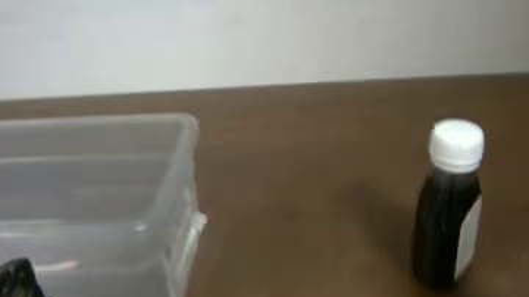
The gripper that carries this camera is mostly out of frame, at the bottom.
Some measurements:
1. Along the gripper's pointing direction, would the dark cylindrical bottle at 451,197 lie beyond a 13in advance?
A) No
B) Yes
A
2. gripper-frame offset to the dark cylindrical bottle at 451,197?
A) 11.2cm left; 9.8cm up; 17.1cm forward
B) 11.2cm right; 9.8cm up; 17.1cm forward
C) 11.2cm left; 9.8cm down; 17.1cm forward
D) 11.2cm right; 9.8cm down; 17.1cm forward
D
